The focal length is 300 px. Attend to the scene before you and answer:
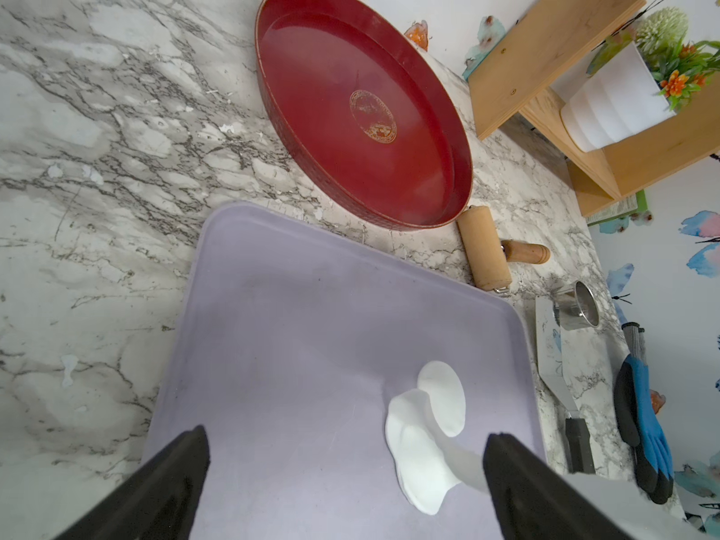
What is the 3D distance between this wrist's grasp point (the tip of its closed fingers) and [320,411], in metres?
0.14

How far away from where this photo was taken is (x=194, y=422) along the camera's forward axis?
173 mm

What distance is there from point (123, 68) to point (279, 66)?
5.55 inches

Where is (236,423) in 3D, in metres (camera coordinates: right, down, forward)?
(-0.078, 0.091, 0.186)

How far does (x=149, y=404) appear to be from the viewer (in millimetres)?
167

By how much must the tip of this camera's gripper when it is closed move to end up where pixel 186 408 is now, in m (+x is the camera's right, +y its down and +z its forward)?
(-0.098, 0.025, 0.079)

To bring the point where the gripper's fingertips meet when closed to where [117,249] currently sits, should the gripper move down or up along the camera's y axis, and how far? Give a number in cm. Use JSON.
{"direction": "up", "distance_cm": 6.4}

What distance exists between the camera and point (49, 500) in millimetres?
133

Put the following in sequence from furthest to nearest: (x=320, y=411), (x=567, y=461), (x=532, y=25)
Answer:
1. (x=532, y=25)
2. (x=567, y=461)
3. (x=320, y=411)

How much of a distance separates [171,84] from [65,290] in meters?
0.17

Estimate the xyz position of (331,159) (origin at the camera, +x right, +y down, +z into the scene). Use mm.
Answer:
(-30, -105, 310)

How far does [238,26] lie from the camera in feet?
0.98

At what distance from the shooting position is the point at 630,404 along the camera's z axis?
496 millimetres

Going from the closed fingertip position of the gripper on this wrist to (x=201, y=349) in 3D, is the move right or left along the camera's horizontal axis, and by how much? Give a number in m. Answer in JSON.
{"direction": "left", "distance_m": 0.097}

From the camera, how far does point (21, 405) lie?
0.452 feet

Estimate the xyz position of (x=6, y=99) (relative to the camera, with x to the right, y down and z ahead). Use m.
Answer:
(-0.214, -0.097, 0.174)

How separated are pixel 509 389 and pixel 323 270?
0.26 meters

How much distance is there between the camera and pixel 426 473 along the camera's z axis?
0.25 metres

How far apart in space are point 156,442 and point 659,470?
2.124ft

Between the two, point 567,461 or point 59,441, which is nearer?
point 59,441

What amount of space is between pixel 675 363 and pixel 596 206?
0.32 metres

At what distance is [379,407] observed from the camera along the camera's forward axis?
0.816 ft

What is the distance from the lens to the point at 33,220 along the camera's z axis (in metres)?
0.16

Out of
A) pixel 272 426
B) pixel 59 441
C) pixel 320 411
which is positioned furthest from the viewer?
pixel 320 411

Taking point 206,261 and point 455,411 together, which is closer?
point 206,261

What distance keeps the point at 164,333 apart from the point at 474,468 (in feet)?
0.73

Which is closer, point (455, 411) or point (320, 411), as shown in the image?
point (320, 411)
